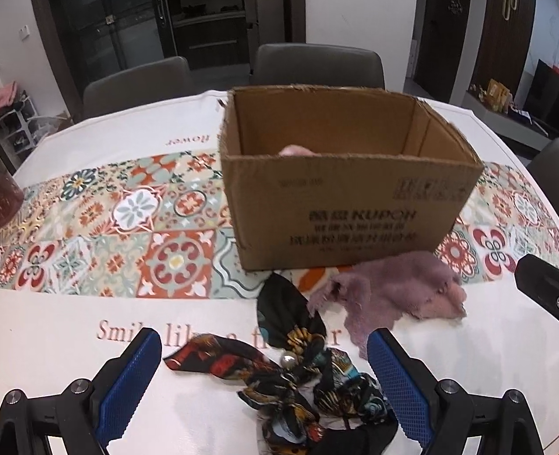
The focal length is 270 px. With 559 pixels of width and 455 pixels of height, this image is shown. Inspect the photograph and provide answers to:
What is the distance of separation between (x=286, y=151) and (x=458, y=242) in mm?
272

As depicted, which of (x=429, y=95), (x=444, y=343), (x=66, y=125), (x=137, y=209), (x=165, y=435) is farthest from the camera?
(x=429, y=95)

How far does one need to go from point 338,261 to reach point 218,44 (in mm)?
3459

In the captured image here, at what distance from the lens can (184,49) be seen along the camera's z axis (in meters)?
2.725

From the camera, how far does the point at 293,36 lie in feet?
3.872

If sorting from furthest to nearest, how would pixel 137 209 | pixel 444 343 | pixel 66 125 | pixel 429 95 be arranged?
pixel 429 95 → pixel 66 125 → pixel 137 209 → pixel 444 343

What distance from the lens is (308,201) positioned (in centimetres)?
21.7

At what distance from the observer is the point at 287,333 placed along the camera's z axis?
0.247 meters

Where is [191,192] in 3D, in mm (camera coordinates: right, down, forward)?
(-133, -55, 393)

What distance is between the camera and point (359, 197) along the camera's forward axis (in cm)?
21.6

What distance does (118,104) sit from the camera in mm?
660

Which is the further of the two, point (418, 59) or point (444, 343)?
point (418, 59)

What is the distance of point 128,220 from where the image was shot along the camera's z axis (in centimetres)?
36.2

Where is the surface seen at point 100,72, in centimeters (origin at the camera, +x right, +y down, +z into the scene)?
(-117.0, -109.8, 130.8)

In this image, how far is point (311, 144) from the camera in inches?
13.30

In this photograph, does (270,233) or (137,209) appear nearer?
(270,233)

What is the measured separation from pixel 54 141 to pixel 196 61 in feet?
9.617

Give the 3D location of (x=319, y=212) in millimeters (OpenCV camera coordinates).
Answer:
(34, -13, 228)

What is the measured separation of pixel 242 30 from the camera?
8.589 feet

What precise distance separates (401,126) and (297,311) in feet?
0.886

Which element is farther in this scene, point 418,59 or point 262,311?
point 418,59

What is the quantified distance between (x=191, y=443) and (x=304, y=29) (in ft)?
5.245

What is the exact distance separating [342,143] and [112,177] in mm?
411
